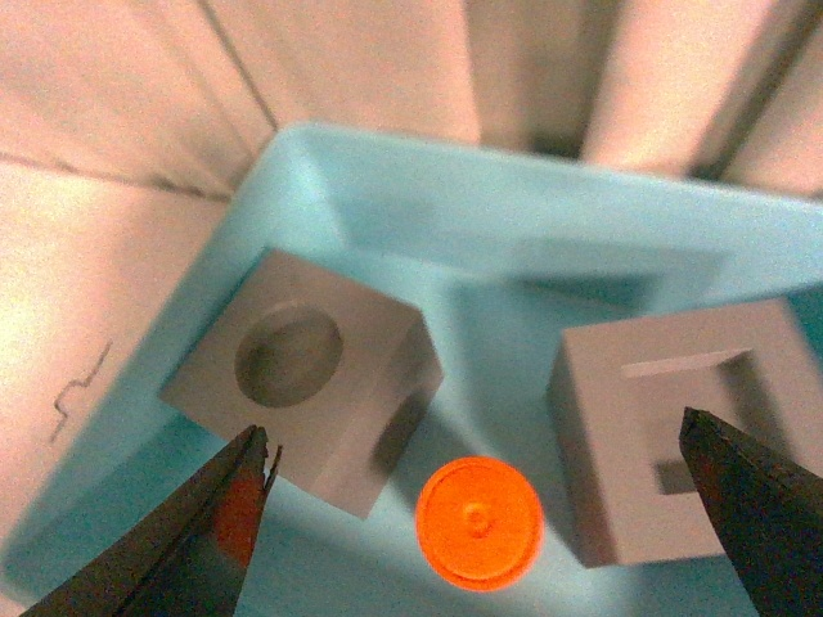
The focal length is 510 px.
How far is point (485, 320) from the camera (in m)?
0.306
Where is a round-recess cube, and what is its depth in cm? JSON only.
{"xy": [307, 373], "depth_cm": 22.6}
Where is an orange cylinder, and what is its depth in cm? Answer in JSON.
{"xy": [479, 522], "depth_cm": 18.3}
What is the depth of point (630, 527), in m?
0.173
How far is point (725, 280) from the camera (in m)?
0.245
